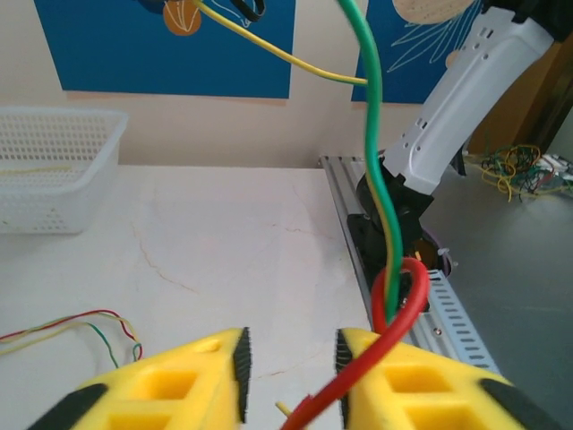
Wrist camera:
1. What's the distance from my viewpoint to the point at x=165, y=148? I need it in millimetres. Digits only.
721
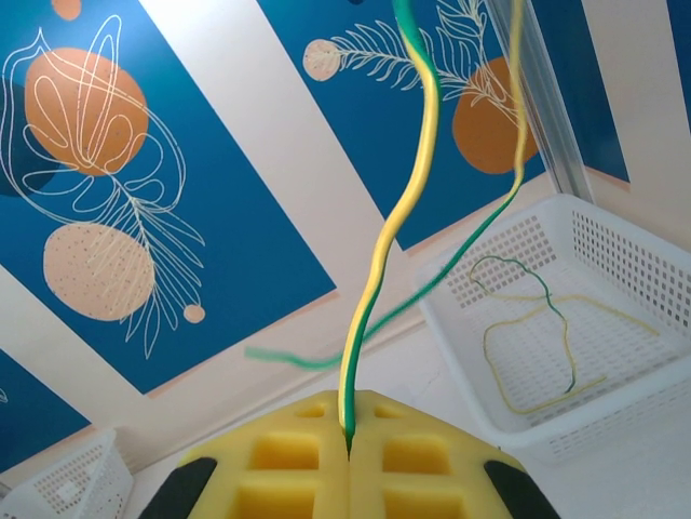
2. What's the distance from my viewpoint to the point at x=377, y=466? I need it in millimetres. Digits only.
63
